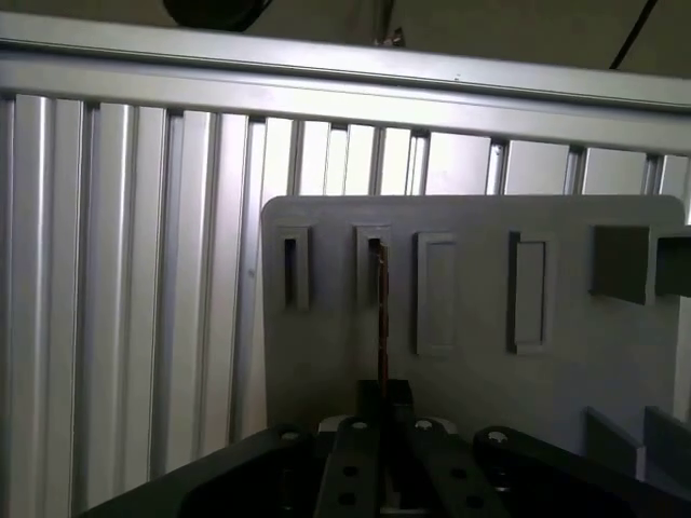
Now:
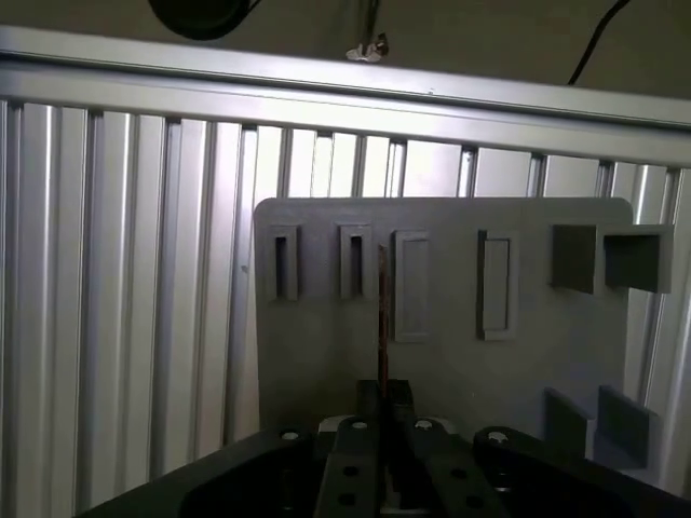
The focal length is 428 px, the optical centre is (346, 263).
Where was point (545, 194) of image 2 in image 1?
[584, 191]
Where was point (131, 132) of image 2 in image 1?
[129, 124]
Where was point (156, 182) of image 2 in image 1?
[156, 179]
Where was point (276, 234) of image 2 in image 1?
[285, 236]
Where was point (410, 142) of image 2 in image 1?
[434, 135]
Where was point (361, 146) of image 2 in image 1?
[379, 139]
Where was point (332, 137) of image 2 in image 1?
[347, 129]
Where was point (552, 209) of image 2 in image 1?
[593, 209]
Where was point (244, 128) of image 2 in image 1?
[252, 120]
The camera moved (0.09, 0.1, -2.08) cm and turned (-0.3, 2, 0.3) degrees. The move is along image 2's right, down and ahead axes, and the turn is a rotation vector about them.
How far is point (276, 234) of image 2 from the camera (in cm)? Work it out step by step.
Same point in image 1: (285, 236)
Lens distortion: small
With the camera's turn undone = (285, 236) rotated by (0.3, -2, -0.3) degrees = (270, 234)
Parallax in x = 270 − 276 = -6 px, too small to triangulate
Estimated depth ≈ 21.4 cm
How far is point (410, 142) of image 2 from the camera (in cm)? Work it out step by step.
Same point in image 1: (434, 135)
Lens distortion: small
With the camera's turn undone = (434, 135) rotated by (0.3, -2, -0.3) degrees = (418, 133)
Parallax in y = 133 − 142 = -9 px, too small to triangulate
Estimated depth ≈ 23.0 cm
